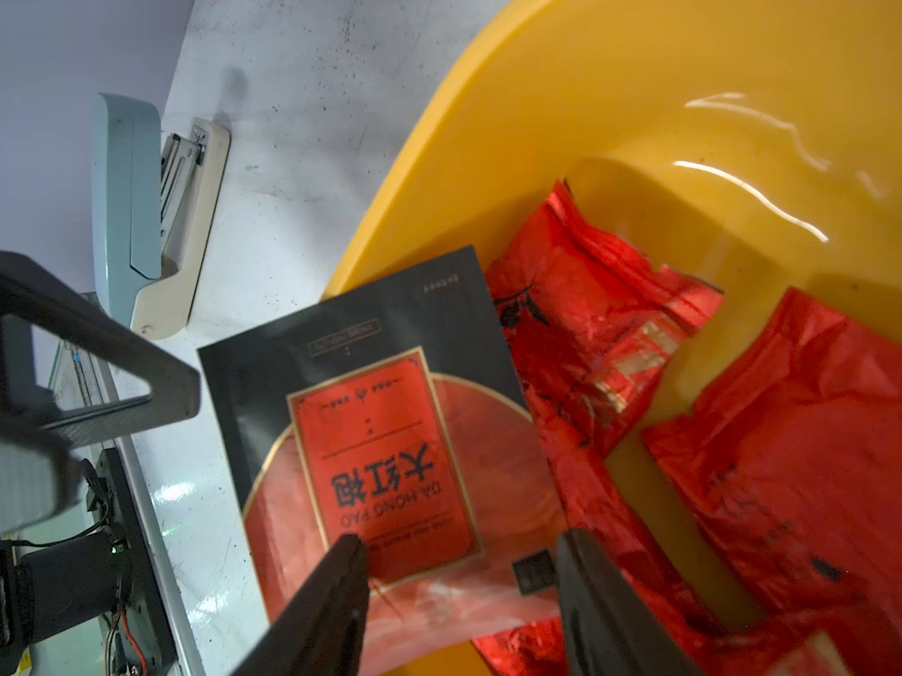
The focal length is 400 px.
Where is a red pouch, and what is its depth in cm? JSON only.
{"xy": [597, 315], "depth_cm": 10.7}
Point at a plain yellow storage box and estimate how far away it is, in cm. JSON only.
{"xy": [790, 131], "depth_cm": 9.1}
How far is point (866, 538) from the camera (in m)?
0.076
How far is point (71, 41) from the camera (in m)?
0.352
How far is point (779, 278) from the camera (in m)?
0.101
